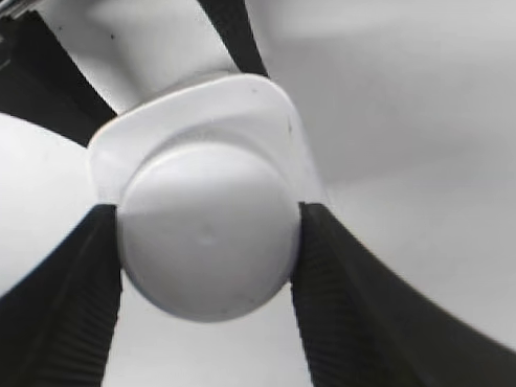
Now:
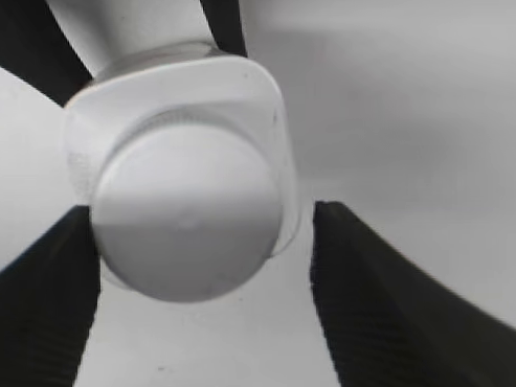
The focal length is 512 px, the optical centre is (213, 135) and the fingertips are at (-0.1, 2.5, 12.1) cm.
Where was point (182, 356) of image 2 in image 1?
[241, 384]
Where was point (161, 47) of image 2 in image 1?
[184, 80]
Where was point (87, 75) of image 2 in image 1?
[113, 116]
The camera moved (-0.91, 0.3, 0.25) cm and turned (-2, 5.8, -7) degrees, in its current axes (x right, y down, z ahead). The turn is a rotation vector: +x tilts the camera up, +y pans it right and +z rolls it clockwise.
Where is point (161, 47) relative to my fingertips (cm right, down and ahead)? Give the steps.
Match in image 1: (184, 80)
Lens distortion: small
Corrected for the turn = (184, 80) rotated by (2, -5.8, 7) degrees = (140, 55)
Parallax in x = 140 - 161 = -21 px
Pixels from centre = 140 - 213 = -73 px
Depth = (focal length * move right - pixels from centre * move ahead) / parallax = (512 * (-0.91) - (-73) * 0.25) / (-21) = (-465.92 - (-18.25)) / (-21) = -447.67 / (-21) = 21.3 cm
Right of the camera = (x - centre x) * depth / focal length = (161 - 213) * 21.3 / 512 = -2.2 cm
Down from the camera = (y - centre y) * depth / focal length = (47 - 135) * 21.3 / 512 = -3.7 cm
Offset = (right, down, depth) - fingertips = (-2.2, -3.7, 21.3) - (-0.1, 2.5, 12.1) = (-2.1, -6.2, 9.2) cm
Between the fingers? no
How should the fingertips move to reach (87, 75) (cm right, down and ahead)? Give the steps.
Match in image 1: (113, 116)
Lens distortion: small
Corrected for the turn = (113, 116) rotated by (2, -5.8, 7) degrees = (62, 82)
Parallax in x = 62 - 87 = -25 px
Pixels from centre = 62 - 213 = -151 px
Depth = (focal length * move right - pixels from centre * move ahead) / parallax = (512 * (-0.91) - (-151) * 0.25) / (-25) = (-465.92 - (-37.75)) / (-25) = -428.17 / (-25) = 17.1 cm
Right of the camera = (x - centre x) * depth / focal length = (87 - 213) * 17.1 / 512 = -4.2 cm
Down from the camera = (y - centre y) * depth / focal length = (75 - 135) * 17.1 / 512 = -2.0 cm
Offset = (right, down, depth) - fingertips = (-4.2, -2.0, 17.1) - (-0.1, 2.5, 12.1) = (-4.1, -4.5, 5.0) cm
Between the fingers? no
